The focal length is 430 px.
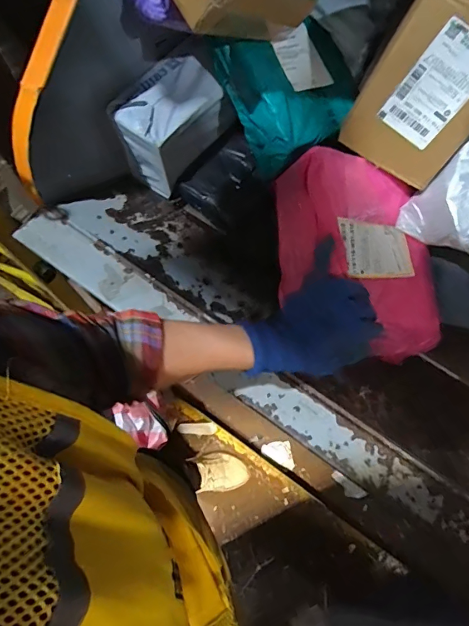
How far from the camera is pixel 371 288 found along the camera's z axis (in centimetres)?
55.6

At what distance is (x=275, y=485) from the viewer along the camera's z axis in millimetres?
1288

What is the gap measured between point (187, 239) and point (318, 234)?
26.1 cm

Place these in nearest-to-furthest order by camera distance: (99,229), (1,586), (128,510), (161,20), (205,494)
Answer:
1. (1,586)
2. (128,510)
3. (161,20)
4. (99,229)
5. (205,494)

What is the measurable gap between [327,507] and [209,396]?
0.471 metres

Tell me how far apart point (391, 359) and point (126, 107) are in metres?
0.540

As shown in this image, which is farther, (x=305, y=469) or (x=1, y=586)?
(x=305, y=469)

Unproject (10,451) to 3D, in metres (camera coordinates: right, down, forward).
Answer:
(-0.111, 0.068, 0.223)

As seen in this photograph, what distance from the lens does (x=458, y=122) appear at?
50.1cm

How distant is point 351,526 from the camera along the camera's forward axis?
1251 millimetres

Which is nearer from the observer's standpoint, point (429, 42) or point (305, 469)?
point (429, 42)

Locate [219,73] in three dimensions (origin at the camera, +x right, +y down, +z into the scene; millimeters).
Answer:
(-23, -377, 652)

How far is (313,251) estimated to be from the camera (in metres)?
0.533

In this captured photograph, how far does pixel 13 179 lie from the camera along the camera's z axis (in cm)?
63.5

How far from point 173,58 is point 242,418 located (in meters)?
1.000

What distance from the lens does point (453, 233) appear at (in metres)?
0.523

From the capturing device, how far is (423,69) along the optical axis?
1.591 ft

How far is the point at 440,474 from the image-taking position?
539mm

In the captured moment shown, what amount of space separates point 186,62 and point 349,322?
0.497 meters

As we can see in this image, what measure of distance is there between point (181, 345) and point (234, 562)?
40.58 inches

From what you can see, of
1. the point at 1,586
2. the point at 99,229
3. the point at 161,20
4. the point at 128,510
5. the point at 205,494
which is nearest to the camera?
the point at 1,586

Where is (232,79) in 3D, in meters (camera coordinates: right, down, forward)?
(-0.003, -0.364, 0.648)

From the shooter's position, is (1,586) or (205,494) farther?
(205,494)
